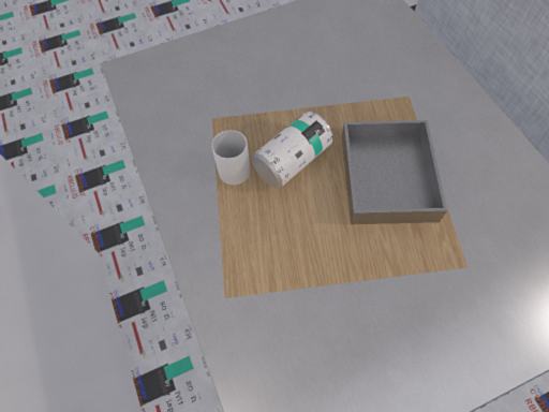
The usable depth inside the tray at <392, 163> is 3.4cm.
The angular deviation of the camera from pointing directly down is 28°.
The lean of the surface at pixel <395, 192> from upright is 90°.
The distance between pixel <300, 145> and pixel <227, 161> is 11.3cm.
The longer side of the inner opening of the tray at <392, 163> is 15.5cm.
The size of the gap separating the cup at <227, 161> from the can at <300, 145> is 0.5cm.
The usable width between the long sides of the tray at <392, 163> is 12.5cm.
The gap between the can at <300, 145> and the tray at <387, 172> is 2.0cm.
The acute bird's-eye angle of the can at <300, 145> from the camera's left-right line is 44°.
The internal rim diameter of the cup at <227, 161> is 5.0cm.
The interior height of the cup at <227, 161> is 7.0cm.
